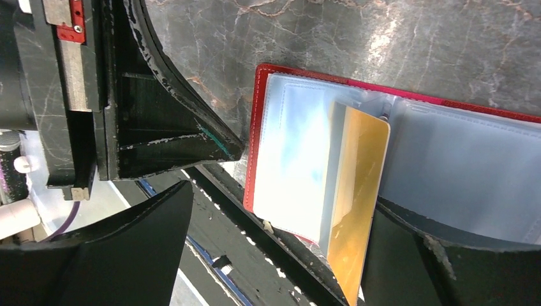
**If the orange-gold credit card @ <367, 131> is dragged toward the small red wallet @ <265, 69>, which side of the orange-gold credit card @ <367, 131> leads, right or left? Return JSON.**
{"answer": "left"}

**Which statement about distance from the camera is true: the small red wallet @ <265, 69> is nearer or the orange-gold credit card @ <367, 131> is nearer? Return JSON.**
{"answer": "the orange-gold credit card is nearer"}

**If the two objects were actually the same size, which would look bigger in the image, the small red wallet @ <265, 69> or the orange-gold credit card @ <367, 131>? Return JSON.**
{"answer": "the orange-gold credit card"}

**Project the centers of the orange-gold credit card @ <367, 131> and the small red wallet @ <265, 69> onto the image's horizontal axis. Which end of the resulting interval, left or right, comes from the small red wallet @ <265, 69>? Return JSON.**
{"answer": "left"}

